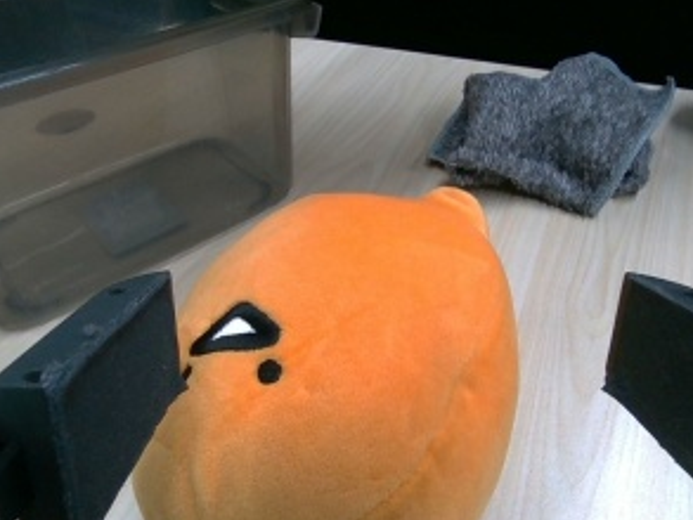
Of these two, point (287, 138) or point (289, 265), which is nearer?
point (289, 265)

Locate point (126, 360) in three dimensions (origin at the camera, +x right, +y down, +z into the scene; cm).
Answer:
(-3.3, 1.5, 7.7)

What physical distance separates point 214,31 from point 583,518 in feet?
0.834

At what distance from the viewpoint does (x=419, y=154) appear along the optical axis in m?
0.384

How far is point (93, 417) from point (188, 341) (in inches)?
2.29

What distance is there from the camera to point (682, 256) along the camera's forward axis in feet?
0.958

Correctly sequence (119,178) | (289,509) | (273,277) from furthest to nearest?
(119,178) → (273,277) → (289,509)

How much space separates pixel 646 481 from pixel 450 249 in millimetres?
136

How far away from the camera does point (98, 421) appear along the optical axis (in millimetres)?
69

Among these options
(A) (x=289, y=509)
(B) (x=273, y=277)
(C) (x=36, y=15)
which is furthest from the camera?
(C) (x=36, y=15)

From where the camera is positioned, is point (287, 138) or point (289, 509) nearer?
point (289, 509)

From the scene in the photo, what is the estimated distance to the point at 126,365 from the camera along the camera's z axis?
77mm

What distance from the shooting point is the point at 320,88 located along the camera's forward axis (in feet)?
1.558

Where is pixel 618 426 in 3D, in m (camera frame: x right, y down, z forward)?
(0.117, 0.072, 0.218)

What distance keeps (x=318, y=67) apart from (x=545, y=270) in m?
0.326

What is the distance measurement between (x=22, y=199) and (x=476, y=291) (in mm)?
203

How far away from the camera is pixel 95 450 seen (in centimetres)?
6.8

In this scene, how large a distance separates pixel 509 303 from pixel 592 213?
0.199 meters

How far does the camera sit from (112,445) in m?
0.073

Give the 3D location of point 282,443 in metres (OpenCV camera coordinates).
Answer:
(-0.014, 0.040, 0.112)

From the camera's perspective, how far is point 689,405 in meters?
0.078

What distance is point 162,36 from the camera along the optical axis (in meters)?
0.221

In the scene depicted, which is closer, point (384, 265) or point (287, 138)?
point (384, 265)
